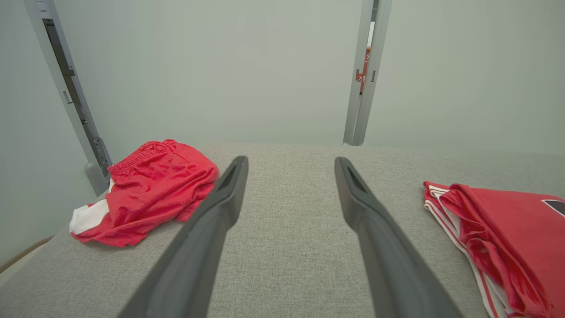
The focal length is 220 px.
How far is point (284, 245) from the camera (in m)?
0.25
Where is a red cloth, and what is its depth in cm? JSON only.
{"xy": [165, 176], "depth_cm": 32.6}
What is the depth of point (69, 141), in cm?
57.5
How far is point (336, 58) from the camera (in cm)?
67.6
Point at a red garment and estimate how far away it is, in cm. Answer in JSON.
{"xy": [510, 230], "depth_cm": 22.5}
